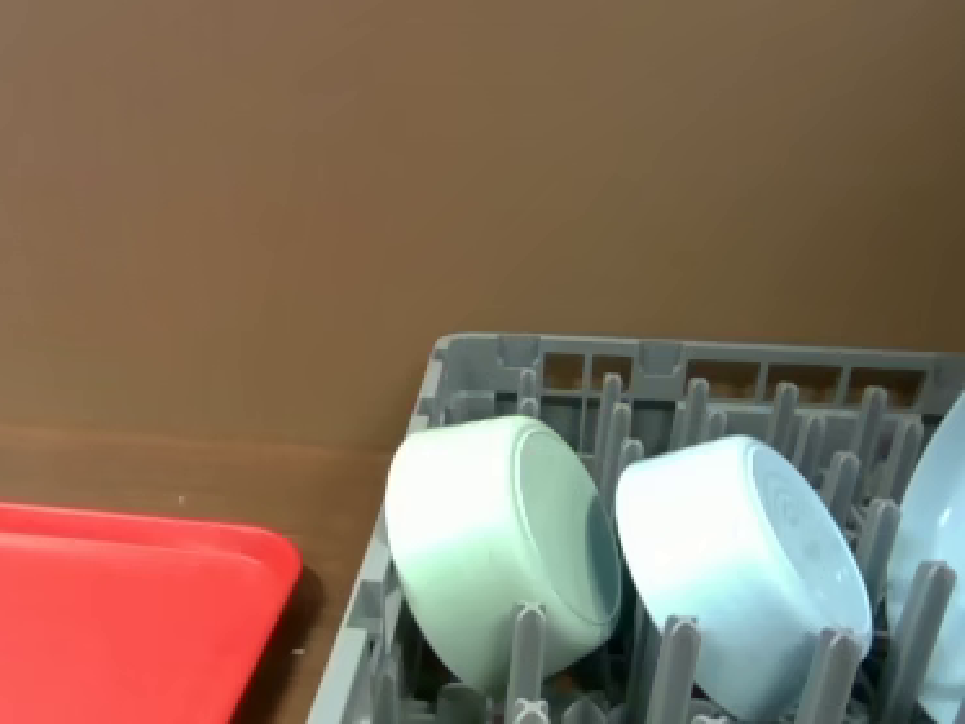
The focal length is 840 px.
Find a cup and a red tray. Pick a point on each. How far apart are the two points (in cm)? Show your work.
Cup: at (736, 546), depth ~ 30.0 cm
Red tray: at (47, 624), depth ~ 43.8 cm
Difference in the image plane ~ 30.9 cm
Depth difference = 43.8 - 30.0 = 13.8 cm
Distance = sqrt(difference in the image plane**2 + depth difference**2) = sqrt(30.9**2 + 13.8**2) = 33.8 cm
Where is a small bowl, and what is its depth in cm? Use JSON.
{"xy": [495, 515], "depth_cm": 30.5}
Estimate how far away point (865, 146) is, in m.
0.52
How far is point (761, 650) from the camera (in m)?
0.30
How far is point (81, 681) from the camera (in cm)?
39.7
